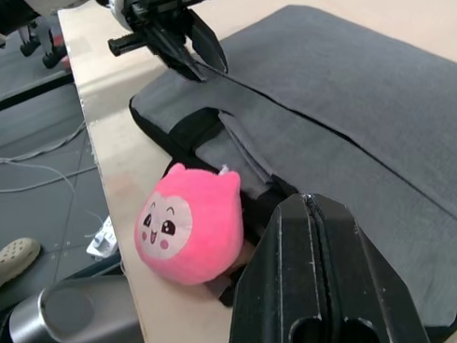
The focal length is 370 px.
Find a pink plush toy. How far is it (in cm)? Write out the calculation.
Pixel: (190, 223)
Edges: (182, 282), (198, 170)
Span in the image = √((198 - 182)² + (282 - 170)²) = 113 px
Actual span ≈ 8.1 cm
Depth = focal length · actual span / span in the image = 370 · 8.1 / 113 = 26.5 cm
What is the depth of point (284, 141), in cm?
31.4
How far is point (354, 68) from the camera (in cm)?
37.6
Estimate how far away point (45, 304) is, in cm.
40.7
